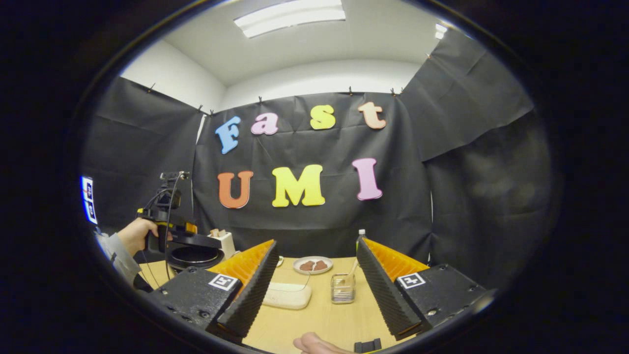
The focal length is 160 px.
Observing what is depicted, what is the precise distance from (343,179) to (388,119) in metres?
0.664

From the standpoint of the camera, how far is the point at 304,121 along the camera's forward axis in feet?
3.898

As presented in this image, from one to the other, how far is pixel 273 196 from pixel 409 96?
1.431m

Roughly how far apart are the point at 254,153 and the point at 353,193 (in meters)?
0.803

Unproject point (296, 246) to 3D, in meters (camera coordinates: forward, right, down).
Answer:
(0.945, -0.120, 0.491)

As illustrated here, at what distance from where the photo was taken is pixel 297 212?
3.342 ft

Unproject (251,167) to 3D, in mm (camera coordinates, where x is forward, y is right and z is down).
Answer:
(1114, -474, -111)

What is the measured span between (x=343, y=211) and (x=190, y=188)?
46.93 inches

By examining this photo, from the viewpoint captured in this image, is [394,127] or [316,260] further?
[394,127]

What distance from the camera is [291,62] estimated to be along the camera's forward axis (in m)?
1.939

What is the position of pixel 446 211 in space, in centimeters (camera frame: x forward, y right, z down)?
(68.7, 80.7, 21.5)

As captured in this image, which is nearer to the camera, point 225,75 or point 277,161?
point 277,161

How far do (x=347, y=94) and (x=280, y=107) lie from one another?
62.5 centimetres

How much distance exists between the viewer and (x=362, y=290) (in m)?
0.415

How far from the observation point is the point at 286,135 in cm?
117.1

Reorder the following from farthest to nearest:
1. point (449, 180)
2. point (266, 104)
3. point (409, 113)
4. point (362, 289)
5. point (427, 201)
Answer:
point (266, 104) > point (409, 113) > point (427, 201) > point (449, 180) > point (362, 289)

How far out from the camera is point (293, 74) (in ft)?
6.145

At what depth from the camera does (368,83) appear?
1581 mm

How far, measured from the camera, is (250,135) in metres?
1.186

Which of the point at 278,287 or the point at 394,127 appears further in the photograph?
the point at 394,127

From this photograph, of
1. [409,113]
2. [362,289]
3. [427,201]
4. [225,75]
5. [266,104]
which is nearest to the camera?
[362,289]

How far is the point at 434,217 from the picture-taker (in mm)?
788

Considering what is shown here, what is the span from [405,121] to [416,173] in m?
0.498
